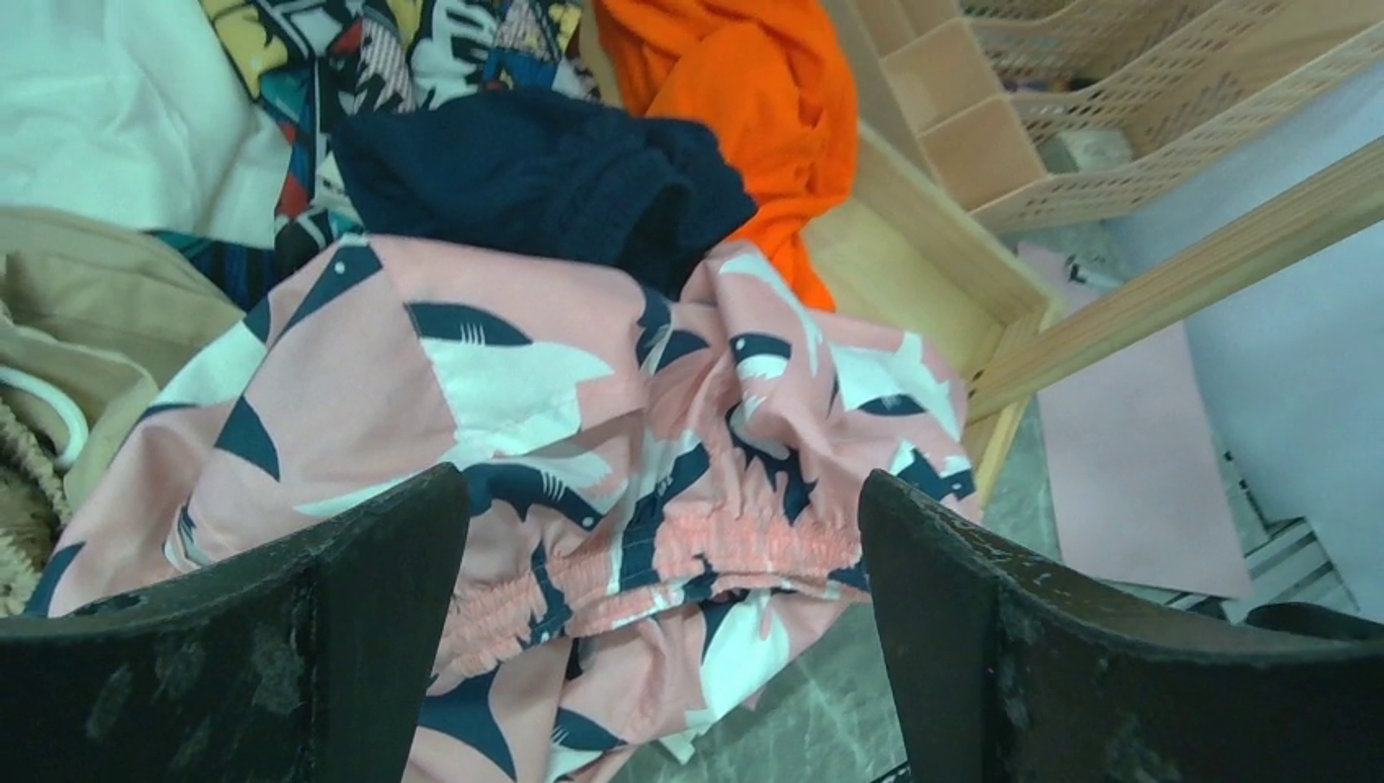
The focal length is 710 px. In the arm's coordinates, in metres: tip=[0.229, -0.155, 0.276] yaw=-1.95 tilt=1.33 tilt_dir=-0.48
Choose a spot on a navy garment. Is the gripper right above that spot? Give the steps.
Navy garment: at (526, 172)
Where the gripper would land: (536, 575)
Gap right in the image ≈ -0.024 m
Gap up in the image ≈ 0.177 m
Image right, in the arm's axes = (cos(yaw), sin(yaw)) = (cos(-1.95), sin(-1.95)) = (-0.370, -0.929)
Image up, in the arm's axes = (-sin(yaw), cos(yaw)) = (0.929, -0.370)
Move = gap right × image right + gap up × image up = -0.024 × (-0.370, -0.929) + 0.177 × (0.929, -0.370) = (0.173, -0.043) m
Target = tip + move = (0.229, -0.155) + (0.173, -0.043) = (0.402, -0.198) m
Length of the move = √(0.173² + (-0.043)²) = 0.178 m
Lined up (within 0.02 m)? 0.178 ≥ 0.02, so no
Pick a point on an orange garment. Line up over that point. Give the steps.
Orange garment: at (733, 64)
Where the gripper would land: (536, 575)
Gap right in the image ≈ 0.100 m
Gap up in the image ≈ 0.340 m
Image right, in the arm's axes = (cos(yaw), sin(yaw)) = (cos(-1.95), sin(-1.95)) = (-0.370, -0.929)
Image up, in the arm's axes = (-sin(yaw), cos(yaw)) = (0.929, -0.370)
Move = gap right × image right + gap up × image up = 0.100 × (-0.370, -0.929) + 0.340 × (0.929, -0.370) = (0.279, -0.219) m
Target = tip + move = (0.229, -0.155) + (0.279, -0.219) = (0.508, -0.374) m
Length of the move = √(0.279² + (-0.219)²) = 0.355 m
Lined up before the move (within 0.02 m)? 0.355 ≥ 0.02, so no
